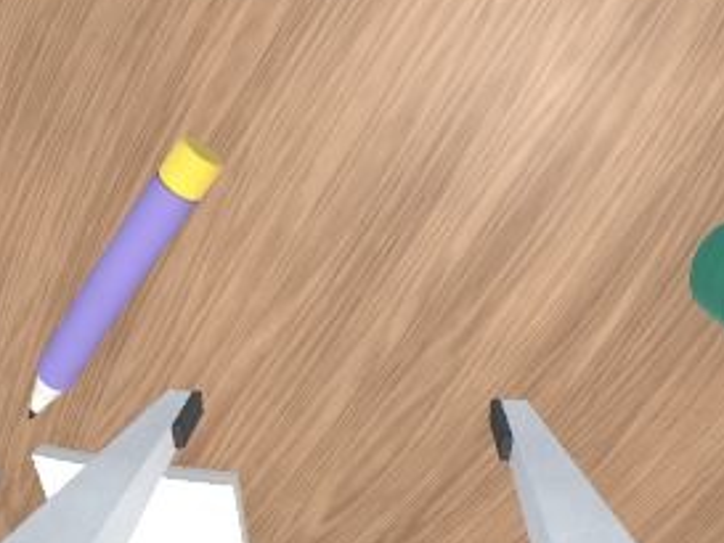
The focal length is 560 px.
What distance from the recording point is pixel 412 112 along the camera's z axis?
0.508 feet

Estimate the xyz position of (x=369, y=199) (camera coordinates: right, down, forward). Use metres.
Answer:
(0.002, -0.021, 0.164)

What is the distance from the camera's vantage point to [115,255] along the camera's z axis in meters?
0.16

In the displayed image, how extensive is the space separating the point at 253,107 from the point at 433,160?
5.5 cm

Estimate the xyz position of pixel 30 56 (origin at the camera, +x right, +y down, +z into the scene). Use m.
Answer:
(-0.109, -0.068, 0.152)

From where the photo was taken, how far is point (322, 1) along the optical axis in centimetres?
14.5

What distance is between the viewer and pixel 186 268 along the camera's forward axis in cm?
17.4

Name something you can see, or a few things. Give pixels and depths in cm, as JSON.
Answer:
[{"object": "marker", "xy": [125, 266], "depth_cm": 15.9}, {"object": "tile", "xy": [179, 541], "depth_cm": 20.6}]

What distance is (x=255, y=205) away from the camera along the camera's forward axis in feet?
0.55

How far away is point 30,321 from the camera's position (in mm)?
185

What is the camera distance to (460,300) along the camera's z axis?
174 mm

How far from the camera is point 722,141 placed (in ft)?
0.50
